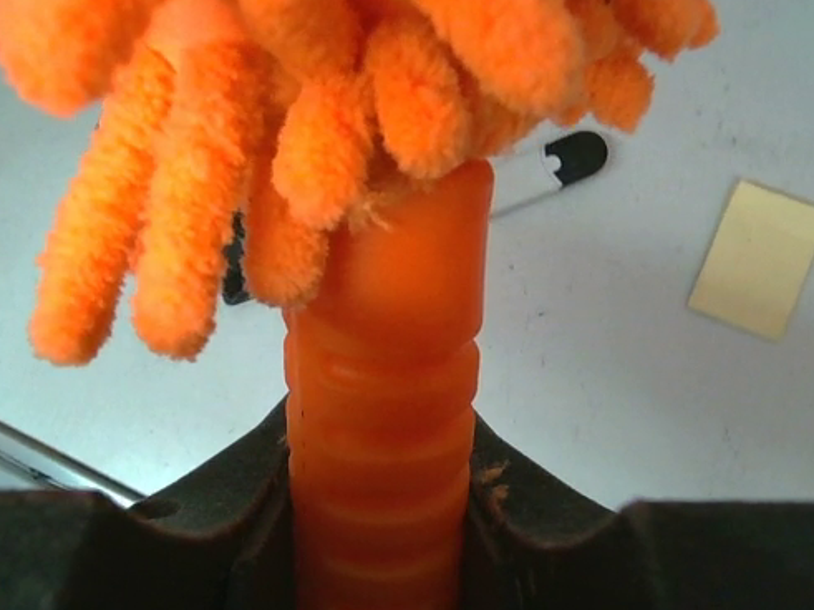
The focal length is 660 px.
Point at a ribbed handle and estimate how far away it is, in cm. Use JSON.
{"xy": [387, 411], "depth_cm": 7.9}
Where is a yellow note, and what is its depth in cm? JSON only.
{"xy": [758, 259], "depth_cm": 36.0}
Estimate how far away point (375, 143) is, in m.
0.06
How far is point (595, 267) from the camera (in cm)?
37.4
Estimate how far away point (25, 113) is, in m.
0.45
